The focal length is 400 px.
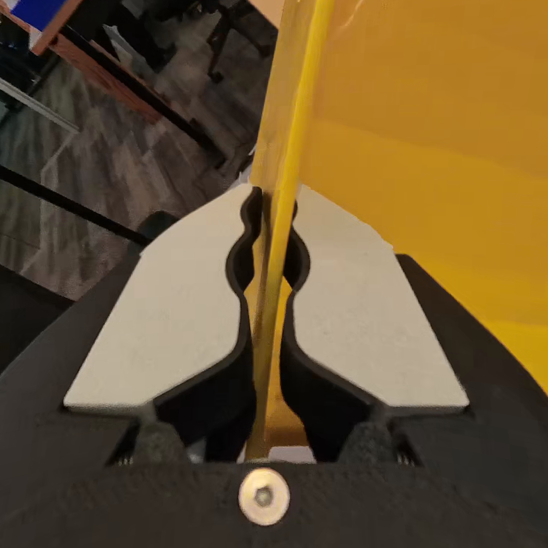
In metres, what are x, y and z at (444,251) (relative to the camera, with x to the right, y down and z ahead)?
(0.086, -0.014, 0.205)

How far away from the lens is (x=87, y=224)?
9.074 feet

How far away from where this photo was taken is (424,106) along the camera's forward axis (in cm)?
18.1

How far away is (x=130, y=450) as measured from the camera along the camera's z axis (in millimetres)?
63

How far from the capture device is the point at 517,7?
0.567 ft

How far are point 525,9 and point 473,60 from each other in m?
0.03

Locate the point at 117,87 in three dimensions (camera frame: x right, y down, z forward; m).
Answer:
(-1.024, -1.231, 2.441)

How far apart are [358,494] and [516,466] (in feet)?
0.08

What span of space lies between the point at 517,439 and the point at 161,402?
53mm

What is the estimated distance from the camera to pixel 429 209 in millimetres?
197

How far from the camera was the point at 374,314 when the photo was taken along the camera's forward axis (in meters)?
0.08

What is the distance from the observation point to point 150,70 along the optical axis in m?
3.18

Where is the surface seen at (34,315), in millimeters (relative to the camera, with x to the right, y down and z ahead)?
(-619, 94, 1051)

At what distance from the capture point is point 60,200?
168.4cm

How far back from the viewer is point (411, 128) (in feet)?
0.60
